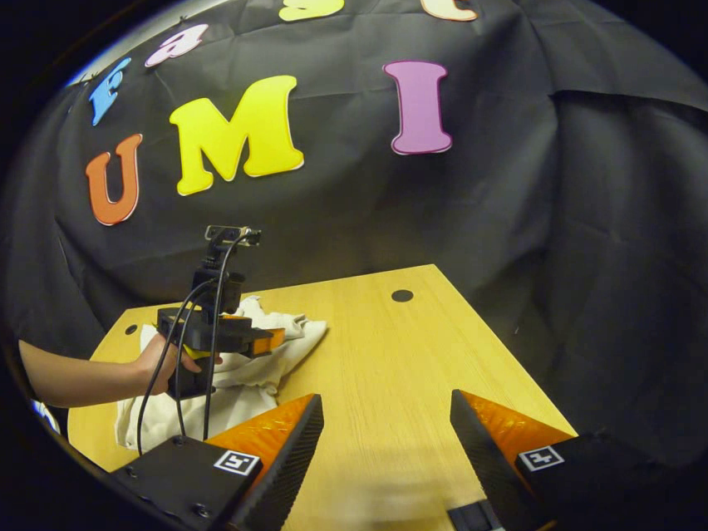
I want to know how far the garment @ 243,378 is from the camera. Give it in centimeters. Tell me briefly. The range from the camera to the garment @ 243,378 is 40.2cm.
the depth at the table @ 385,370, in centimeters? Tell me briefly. The camera is separated from the table @ 385,370 by 43.5cm.
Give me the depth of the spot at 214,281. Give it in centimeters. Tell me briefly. The depth of the spot at 214,281 is 28.9cm.
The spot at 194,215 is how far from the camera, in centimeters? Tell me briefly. The camera is separated from the spot at 194,215 by 65.8cm.
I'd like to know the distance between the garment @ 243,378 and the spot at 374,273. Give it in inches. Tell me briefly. The vector from the garment @ 243,378 to the spot at 374,273 has a length of 20.2in.
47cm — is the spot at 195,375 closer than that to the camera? Yes.
